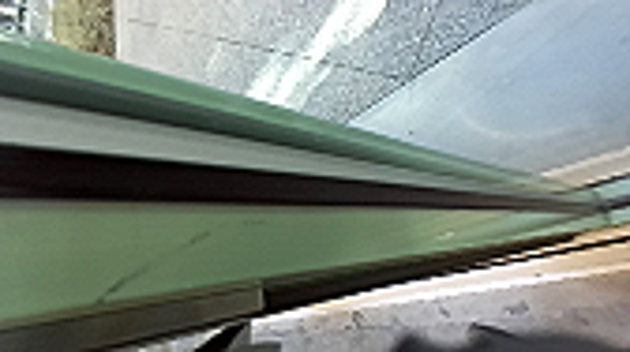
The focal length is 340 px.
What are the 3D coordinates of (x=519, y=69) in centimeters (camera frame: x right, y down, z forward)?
(55.2, -28.8, 91.2)

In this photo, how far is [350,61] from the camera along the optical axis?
4.149 ft

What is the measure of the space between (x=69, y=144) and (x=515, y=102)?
1.037 metres

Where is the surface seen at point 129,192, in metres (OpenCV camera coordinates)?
(-0.069, 0.006, 0.126)

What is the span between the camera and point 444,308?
3.426 ft

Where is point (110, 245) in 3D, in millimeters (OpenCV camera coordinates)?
(-80, 27, 133)

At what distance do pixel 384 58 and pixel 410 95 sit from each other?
0.163 meters

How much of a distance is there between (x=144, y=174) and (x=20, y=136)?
38 millimetres

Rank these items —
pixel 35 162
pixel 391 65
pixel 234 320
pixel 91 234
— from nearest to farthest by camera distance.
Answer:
pixel 35 162, pixel 91 234, pixel 234 320, pixel 391 65

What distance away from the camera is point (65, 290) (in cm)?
12.9

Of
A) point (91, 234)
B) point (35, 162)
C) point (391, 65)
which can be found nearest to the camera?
point (35, 162)

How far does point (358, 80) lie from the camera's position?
4.139ft

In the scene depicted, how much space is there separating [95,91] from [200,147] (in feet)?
0.148

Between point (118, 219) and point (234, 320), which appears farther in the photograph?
point (234, 320)

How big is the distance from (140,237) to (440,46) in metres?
1.116

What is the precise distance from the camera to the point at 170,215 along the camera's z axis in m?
0.142

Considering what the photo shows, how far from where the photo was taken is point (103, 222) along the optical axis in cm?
12.7

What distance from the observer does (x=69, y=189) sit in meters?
0.113

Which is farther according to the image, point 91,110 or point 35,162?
point 91,110

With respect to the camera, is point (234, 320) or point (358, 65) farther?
point (358, 65)

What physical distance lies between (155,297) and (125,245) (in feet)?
0.117

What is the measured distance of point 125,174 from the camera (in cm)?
12.5

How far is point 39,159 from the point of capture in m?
0.108
